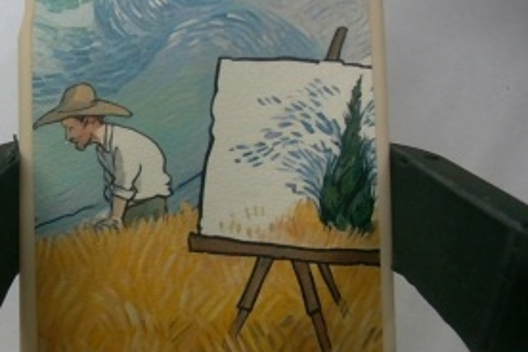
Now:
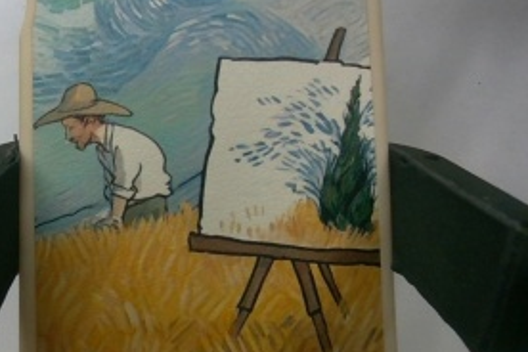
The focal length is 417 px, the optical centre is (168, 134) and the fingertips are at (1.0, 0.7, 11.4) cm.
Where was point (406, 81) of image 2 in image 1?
[418, 84]
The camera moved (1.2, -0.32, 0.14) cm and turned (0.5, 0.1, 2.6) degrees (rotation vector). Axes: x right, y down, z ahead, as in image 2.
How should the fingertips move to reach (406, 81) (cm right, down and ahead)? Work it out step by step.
In image 1: (418, 84)
Lens distortion: small
Without the rotation = (418, 84) rotated by (-0.5, -0.1, -2.6) degrees = (414, 76)
Shift in x = 414 - 406 = 8 px, too small to triangulate
Estimated depth ~ 20.3 cm
Right of the camera = (x - centre x) * depth / focal length = (406 - 168) * 20.3 / 417 = 11.6 cm
Down from the camera = (y - centre y) * depth / focal length = (81 - 134) * 20.3 / 417 = -2.6 cm
From the fingertips = (right, down, depth) - fingertips = (11.6, -2.6, 20.3) - (1.0, 0.7, 11.4) = (10.6, -3.3, 8.9) cm
Is that point where the fingertips would close? no
